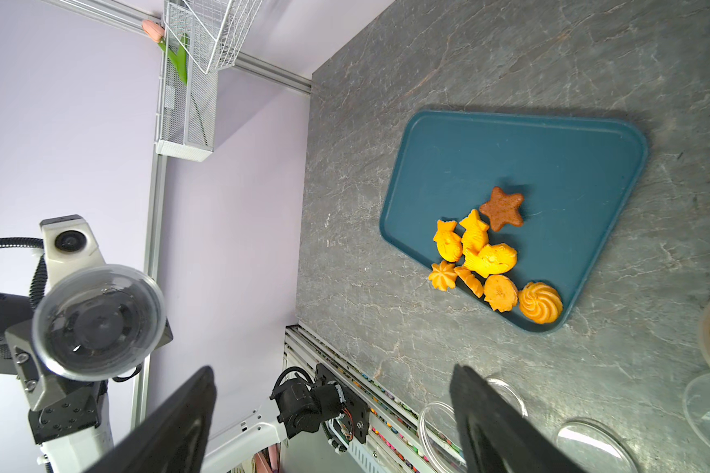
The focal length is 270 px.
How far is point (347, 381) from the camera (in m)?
0.604
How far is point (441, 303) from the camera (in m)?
0.422
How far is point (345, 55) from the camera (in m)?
0.678
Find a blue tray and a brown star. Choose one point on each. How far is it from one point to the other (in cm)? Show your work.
Blue tray: pixel (571, 162), depth ≈ 29.5 cm
Brown star: pixel (500, 208), depth ≈ 33.8 cm
Offset in the image plane ≈ 6.7 cm
Depth offset = 33.8 − 29.5 = 4.3 cm
Straight-line distance = √(offset in the image plane² + depth offset²) = √(6.7² + 4.3²) = 8.0 cm
